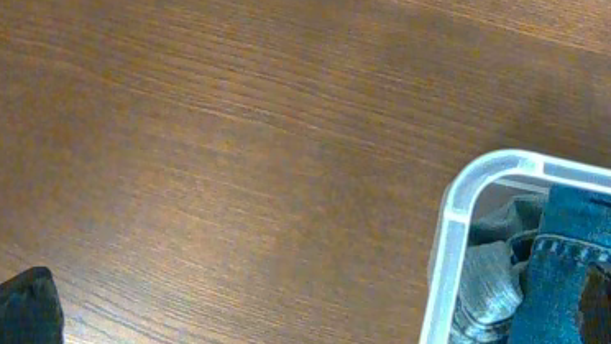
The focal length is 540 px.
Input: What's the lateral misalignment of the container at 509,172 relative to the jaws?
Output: 0.08 metres to the right
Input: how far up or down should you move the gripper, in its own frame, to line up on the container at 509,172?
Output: 0.05 metres down
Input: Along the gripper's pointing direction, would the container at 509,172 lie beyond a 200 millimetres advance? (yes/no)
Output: no
